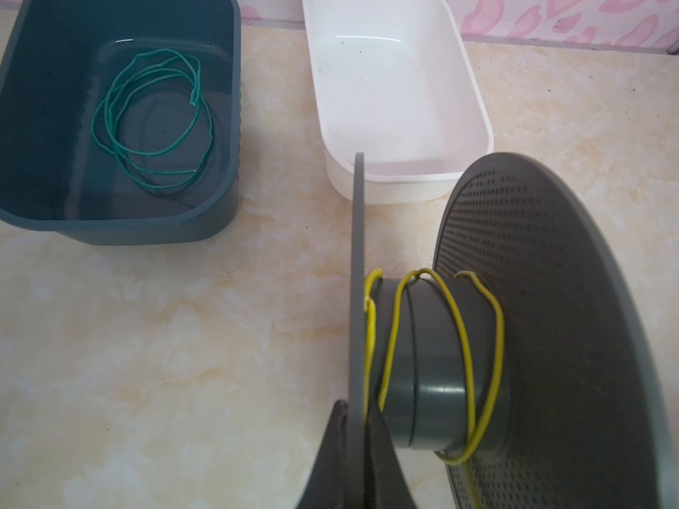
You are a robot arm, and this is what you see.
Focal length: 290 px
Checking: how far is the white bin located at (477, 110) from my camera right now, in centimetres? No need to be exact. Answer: 27
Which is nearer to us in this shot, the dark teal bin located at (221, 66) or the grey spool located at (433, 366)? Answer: grey spool
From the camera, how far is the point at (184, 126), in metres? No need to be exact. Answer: 0.30
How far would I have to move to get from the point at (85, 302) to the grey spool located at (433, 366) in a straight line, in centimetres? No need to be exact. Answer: 27
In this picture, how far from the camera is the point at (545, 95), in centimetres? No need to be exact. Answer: 39
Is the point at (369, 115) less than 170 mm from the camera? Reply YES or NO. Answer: NO
